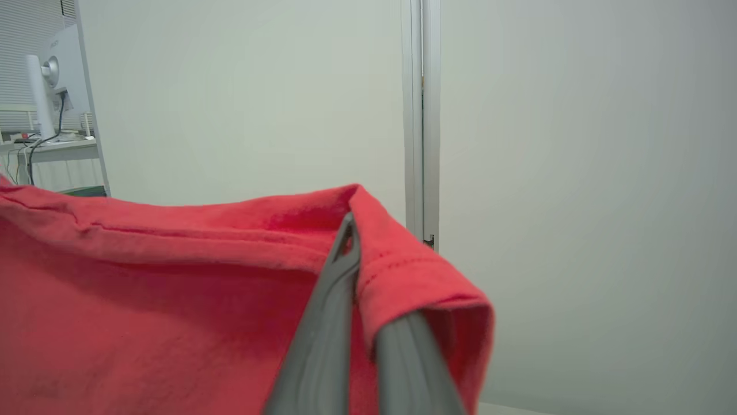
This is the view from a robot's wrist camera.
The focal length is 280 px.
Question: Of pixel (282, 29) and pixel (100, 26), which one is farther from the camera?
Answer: Pixel (100, 26).

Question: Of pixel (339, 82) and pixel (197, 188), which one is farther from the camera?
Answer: Pixel (197, 188).

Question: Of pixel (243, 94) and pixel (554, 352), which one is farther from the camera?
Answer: Pixel (243, 94).

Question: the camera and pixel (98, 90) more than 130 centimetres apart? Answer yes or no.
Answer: No.

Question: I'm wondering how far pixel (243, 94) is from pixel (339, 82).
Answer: 25.2 centimetres.

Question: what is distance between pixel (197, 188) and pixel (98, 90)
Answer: 45.7 centimetres.

